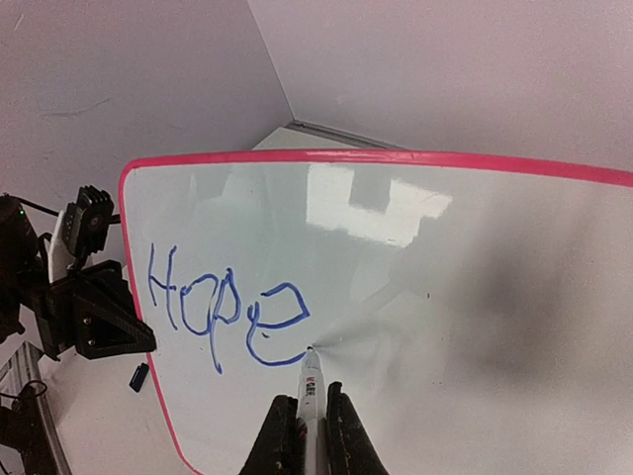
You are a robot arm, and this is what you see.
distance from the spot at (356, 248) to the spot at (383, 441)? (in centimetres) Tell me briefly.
About 9.3 centimeters.
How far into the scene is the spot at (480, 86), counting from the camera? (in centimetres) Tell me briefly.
I'd estimate 38.1 centimeters.
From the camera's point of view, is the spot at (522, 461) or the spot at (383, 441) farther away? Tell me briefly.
The spot at (522, 461) is the farther one.
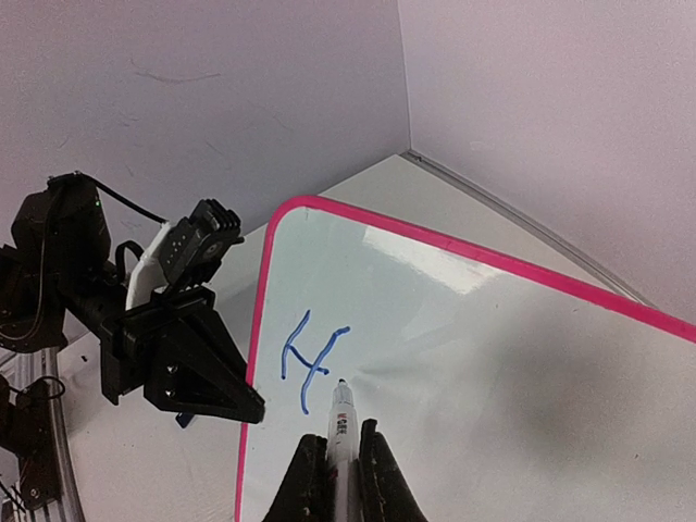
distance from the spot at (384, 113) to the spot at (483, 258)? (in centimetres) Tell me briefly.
About 55.5 centimeters.
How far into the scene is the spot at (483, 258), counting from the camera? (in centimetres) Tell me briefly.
I'd estimate 14.1 centimeters.
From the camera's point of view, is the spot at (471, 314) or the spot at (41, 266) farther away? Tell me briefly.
The spot at (41, 266) is the farther one.
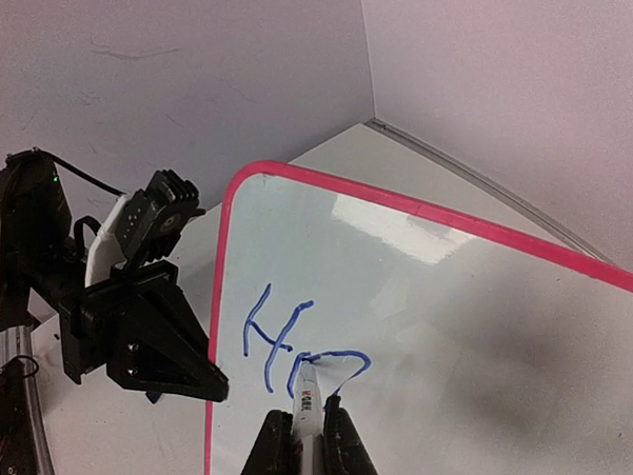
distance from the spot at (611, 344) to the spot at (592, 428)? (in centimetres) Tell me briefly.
About 3.8 centimeters.
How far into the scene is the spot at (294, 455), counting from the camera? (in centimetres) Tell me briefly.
I'd estimate 7.2 centimeters.
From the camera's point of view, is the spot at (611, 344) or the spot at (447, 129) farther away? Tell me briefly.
The spot at (447, 129) is the farther one.
